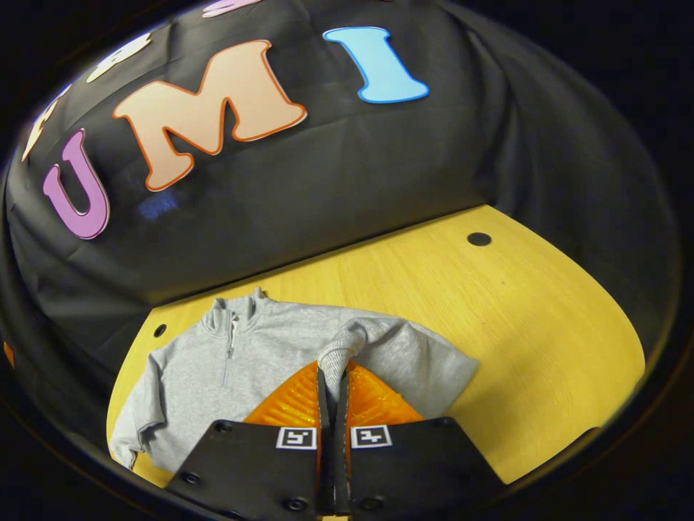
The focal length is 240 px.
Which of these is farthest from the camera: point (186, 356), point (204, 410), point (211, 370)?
point (186, 356)

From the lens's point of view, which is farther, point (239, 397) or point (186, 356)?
point (186, 356)

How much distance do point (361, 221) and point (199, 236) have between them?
39.5 centimetres

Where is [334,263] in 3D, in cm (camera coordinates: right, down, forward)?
(-3.0, 0.7, 55.3)

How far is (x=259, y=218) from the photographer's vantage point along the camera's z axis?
491 mm

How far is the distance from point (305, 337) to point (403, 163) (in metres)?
0.455

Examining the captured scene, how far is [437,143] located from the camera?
46.0 cm

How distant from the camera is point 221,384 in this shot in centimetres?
30.1

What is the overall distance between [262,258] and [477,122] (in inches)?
27.65

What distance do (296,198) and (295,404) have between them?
46.7 cm

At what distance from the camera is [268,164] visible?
0.427 metres

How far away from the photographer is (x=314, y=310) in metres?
0.400

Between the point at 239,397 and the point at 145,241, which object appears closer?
the point at 239,397

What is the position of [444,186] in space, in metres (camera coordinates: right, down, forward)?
(0.250, -0.213, 0.525)

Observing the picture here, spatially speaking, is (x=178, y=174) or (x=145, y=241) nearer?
(x=178, y=174)

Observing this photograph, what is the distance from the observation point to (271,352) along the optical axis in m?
0.347

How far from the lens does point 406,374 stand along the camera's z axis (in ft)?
0.559

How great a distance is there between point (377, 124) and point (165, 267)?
26.26 inches

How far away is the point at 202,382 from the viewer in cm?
31.0

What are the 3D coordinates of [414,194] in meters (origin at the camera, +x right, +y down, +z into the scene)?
(0.165, -0.181, 0.526)

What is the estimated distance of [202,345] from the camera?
1.318 feet

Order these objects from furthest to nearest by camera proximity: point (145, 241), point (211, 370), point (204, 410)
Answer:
point (145, 241) > point (211, 370) > point (204, 410)

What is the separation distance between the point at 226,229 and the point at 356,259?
0.317m
